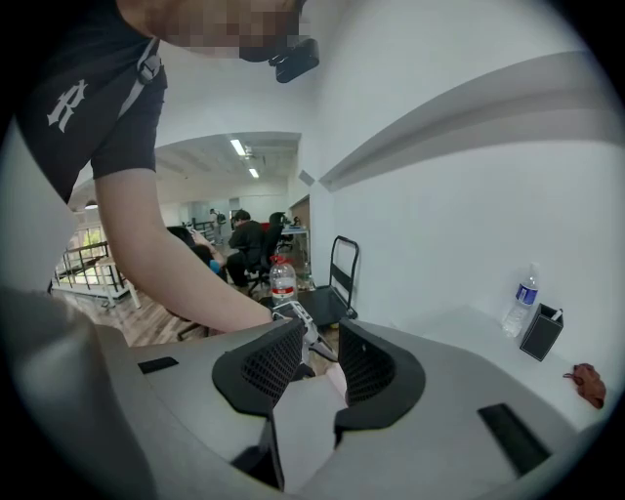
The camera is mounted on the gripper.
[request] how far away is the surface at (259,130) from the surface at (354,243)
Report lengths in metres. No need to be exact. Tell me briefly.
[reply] Around 1.8 m.
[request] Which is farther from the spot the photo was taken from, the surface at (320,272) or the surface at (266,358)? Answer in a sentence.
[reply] I'd go with the surface at (320,272).
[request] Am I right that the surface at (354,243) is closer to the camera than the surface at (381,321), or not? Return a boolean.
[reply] false
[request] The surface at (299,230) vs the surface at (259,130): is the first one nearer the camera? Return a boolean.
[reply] false
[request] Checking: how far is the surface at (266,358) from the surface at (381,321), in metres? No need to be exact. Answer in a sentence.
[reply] It's about 1.1 m.
